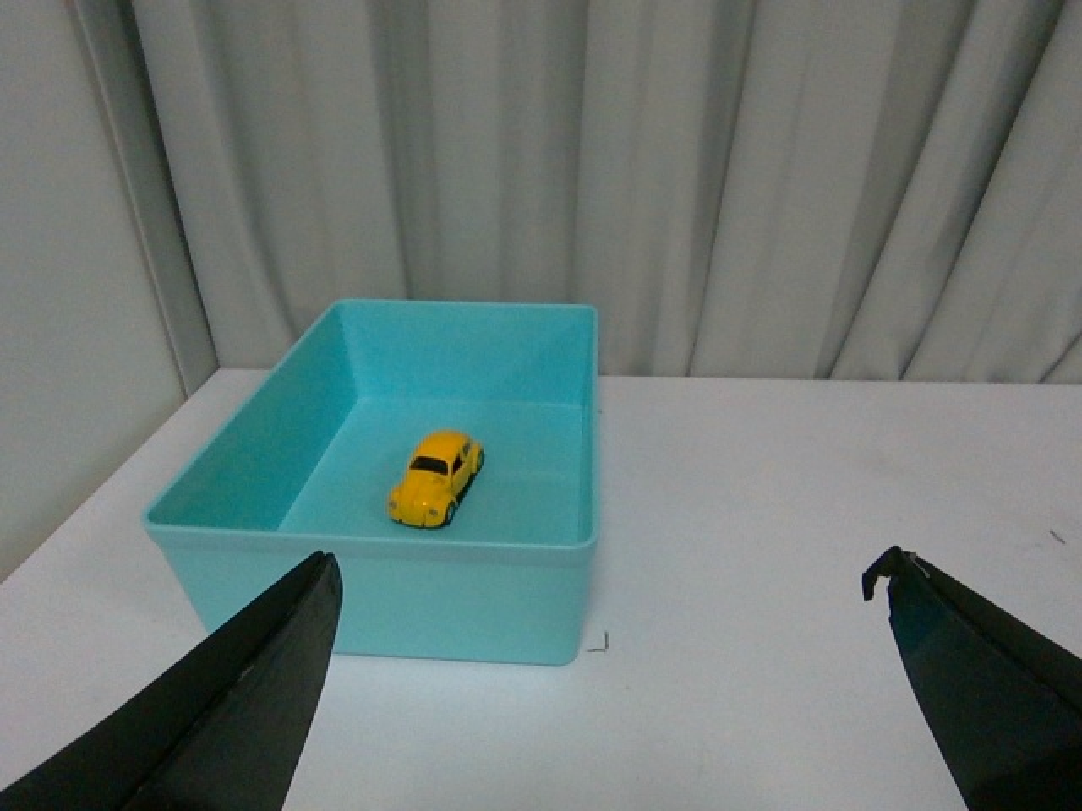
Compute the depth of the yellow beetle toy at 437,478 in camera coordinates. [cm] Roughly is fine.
48
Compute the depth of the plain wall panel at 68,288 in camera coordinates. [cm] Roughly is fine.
50
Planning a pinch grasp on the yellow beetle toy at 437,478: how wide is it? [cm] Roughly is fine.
4
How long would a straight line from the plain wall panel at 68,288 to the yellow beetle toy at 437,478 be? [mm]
317
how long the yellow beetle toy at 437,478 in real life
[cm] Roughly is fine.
8
